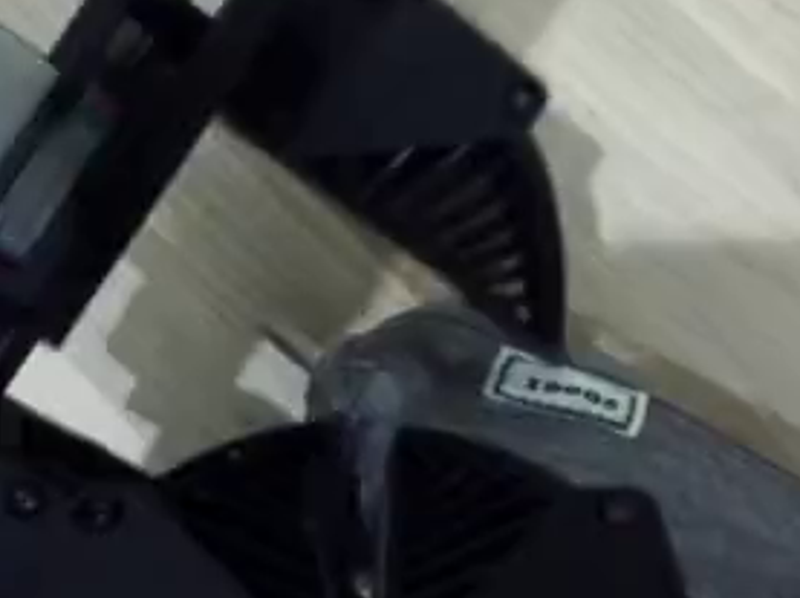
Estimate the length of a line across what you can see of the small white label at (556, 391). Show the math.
Real size: about 3.7 cm
Edge pixels: (489, 369), (645, 421)
Size in pixels = sqrt((645 - 489)^2 + (421 - 369)^2) = 164 px
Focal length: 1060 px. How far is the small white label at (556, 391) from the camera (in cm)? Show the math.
Distance = focal length * real size / size in pixels = 1060 * 3.7 / 164 = 23.9 cm
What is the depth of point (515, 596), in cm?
13.1
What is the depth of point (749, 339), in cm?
28.6
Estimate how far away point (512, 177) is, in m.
0.207
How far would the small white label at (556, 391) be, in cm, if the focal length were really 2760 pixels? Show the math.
Distance = focal length * real size / size in pixels = 2760 * 3.7 / 164 = 62.3 cm
